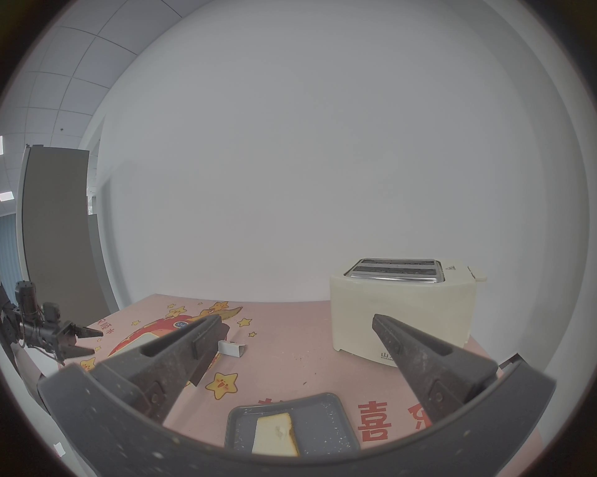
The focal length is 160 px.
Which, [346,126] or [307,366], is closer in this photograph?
[307,366]

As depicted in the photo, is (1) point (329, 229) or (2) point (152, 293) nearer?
(1) point (329, 229)

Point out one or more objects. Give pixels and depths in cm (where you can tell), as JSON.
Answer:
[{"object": "dark grey plate", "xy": [324, 423]}, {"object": "cream toaster", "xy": [404, 311], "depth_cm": 18.0}]

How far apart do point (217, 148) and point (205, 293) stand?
55.1cm

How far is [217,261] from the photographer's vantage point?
21.30 inches

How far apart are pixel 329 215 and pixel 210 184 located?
0.420 m

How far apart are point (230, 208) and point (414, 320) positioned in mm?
541

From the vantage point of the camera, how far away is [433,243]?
15.02 inches

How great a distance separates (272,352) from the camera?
0.956 feet

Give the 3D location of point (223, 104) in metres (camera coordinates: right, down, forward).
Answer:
(-0.274, -0.496, 0.452)

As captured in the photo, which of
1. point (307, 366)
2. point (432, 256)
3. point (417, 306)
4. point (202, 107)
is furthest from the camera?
point (202, 107)

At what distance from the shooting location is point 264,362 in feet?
0.871

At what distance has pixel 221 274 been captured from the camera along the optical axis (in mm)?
545

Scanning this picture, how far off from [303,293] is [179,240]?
53.7 cm

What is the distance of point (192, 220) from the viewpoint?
21.42 inches

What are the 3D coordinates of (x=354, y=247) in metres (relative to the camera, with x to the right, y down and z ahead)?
(0.158, 0.024, 0.438)

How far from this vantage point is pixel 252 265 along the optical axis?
512 millimetres

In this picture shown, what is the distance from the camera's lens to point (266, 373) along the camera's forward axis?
0.778 ft
